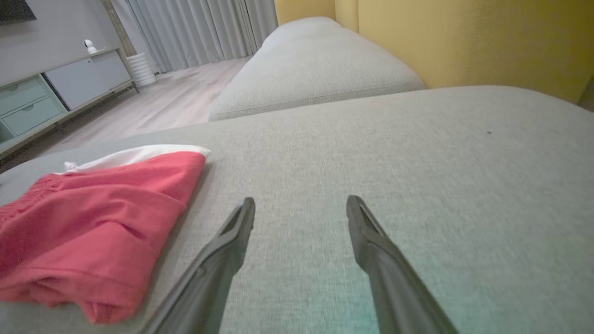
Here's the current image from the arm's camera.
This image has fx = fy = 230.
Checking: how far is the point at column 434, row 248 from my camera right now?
0.146 metres.

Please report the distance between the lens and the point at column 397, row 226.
0.162 metres.

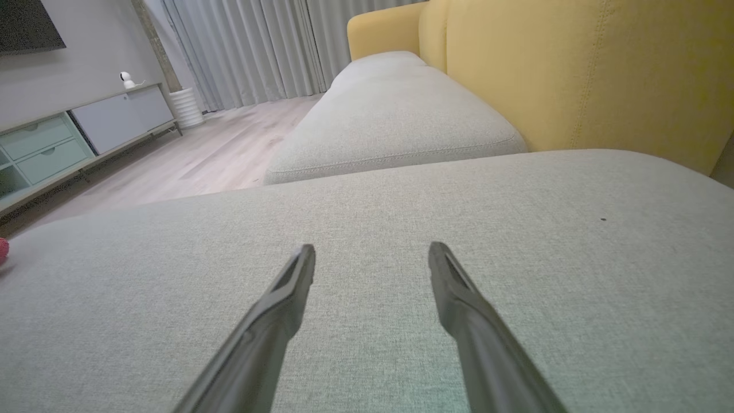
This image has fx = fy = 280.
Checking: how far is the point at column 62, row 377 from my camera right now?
0.188 metres.

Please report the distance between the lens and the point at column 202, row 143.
2.313 metres.

